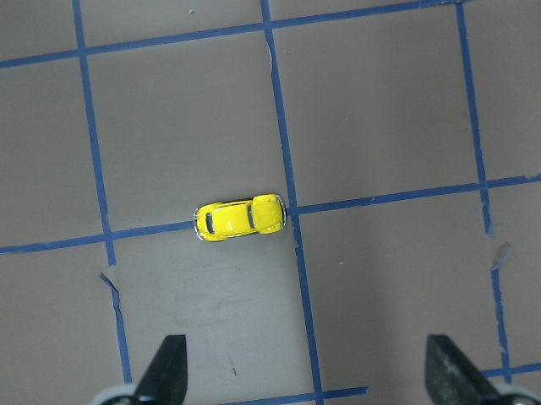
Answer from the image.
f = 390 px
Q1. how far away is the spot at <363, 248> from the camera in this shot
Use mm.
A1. 497 mm

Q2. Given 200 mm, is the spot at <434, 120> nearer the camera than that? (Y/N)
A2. N

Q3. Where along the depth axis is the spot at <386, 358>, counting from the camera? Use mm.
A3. 498 mm

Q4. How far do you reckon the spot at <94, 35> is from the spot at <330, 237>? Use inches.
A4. 15.6 in

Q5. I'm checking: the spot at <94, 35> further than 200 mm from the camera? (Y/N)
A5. Y

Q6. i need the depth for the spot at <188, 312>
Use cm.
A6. 50.2 cm

